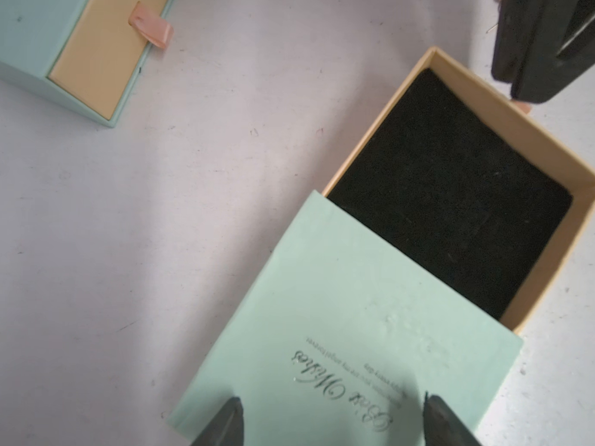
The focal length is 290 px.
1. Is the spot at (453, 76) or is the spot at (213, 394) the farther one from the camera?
the spot at (453, 76)
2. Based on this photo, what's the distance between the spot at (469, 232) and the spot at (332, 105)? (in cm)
about 8.6 cm
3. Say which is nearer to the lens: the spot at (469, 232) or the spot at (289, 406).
the spot at (289, 406)
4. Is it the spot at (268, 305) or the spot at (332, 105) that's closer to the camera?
the spot at (268, 305)
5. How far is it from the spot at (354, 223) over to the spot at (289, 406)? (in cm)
about 6.0 cm
